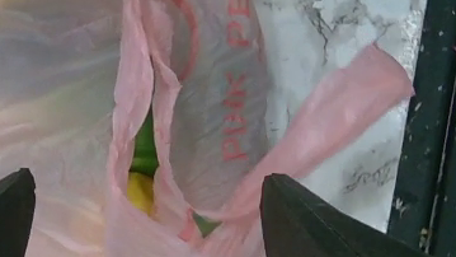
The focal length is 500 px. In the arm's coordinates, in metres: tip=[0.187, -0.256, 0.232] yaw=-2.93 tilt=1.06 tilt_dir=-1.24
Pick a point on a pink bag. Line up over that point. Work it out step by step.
Pink bag: pixel (42, 66)
Where the gripper would land: (224, 199)
Offset right in the picture ~ -0.110 m
Offset up in the picture ~ 0.085 m
Picture right, in the arm's axes = (cos(yaw), sin(yaw)) = (cos(-2.93), sin(-2.93)) = (-0.978, -0.210)
Picture up, in the arm's axes = (-sin(yaw), cos(yaw)) = (0.210, -0.978)
Move = offset right * picture right + offset up * picture up = -0.110 * (-0.978, -0.210) + 0.085 * (0.210, -0.978) = (0.125, -0.060) m
New position = tip + move = (0.187, -0.256) + (0.125, -0.060) = (0.312, -0.316) m
Length of the move = sqrt(0.125**2 + (-0.060)**2) = 0.139 m
Lined up before the move (within 0.02 m)? 0.139 >= 0.02, so no
